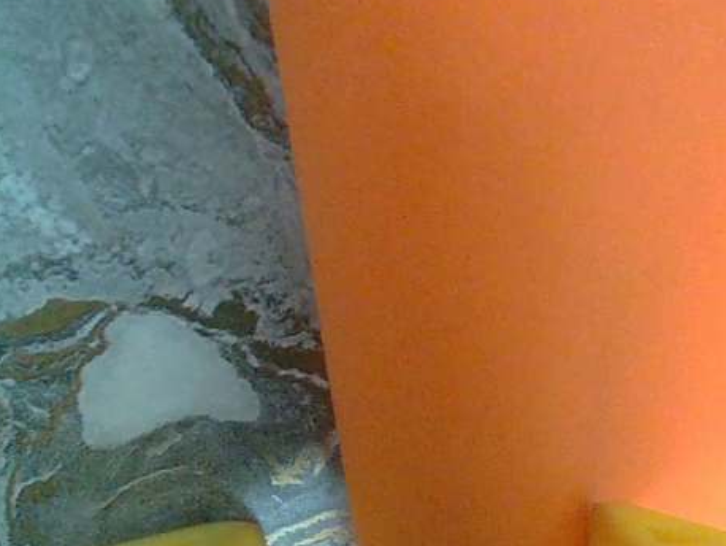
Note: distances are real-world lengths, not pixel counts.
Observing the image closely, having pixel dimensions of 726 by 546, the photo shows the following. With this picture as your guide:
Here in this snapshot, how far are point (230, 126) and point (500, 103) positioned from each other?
30 mm

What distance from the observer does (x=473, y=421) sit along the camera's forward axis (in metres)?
0.083

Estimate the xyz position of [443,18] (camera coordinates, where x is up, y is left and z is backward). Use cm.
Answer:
(2.7, -0.9, -6.7)

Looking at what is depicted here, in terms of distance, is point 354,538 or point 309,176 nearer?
point 309,176

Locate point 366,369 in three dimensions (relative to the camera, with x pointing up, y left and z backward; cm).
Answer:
(-1.3, -0.1, -8.1)

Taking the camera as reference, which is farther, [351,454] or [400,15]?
[351,454]

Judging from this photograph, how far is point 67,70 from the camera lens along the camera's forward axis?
2.58 inches

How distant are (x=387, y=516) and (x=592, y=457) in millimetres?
32

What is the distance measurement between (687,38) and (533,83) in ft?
0.070

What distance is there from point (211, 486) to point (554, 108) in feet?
0.217

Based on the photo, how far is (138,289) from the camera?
7.4cm

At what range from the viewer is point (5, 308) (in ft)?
0.234

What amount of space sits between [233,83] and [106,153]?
0.051ft

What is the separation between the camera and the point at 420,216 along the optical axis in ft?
0.241

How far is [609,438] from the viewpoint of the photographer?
0.090 metres

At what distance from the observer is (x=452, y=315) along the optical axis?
7.8 centimetres

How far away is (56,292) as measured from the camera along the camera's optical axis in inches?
2.84

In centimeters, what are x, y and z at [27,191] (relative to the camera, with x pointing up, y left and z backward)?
(0.9, 3.5, -6.8)

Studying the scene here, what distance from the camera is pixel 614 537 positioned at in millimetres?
77

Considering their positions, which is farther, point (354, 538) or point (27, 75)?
point (354, 538)

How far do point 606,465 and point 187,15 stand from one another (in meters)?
0.082
